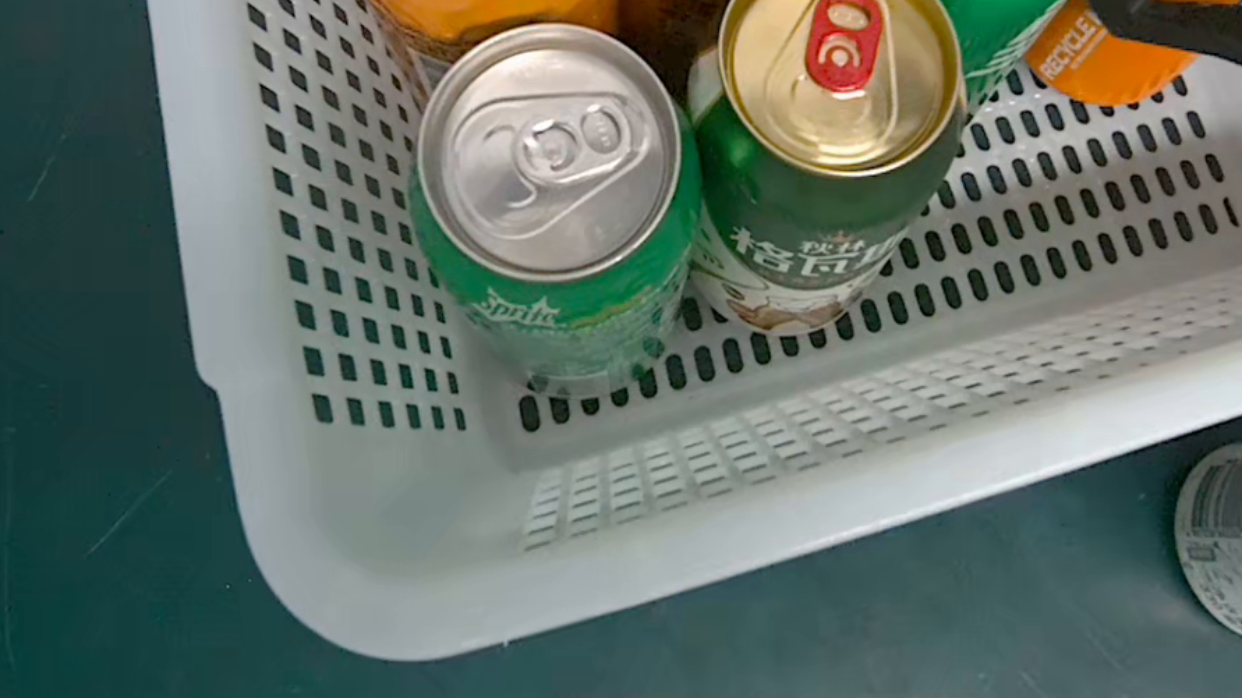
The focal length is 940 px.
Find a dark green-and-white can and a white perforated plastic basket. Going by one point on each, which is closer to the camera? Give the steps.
Dark green-and-white can: at (556, 172), depth: about 19.4 cm
White perforated plastic basket: at (1170, 259), depth: about 31.9 cm
Depths: 19.4 < 31.9
Closer: dark green-and-white can
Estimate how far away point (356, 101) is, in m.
0.27
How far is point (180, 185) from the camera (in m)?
0.20
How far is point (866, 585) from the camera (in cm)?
29.1
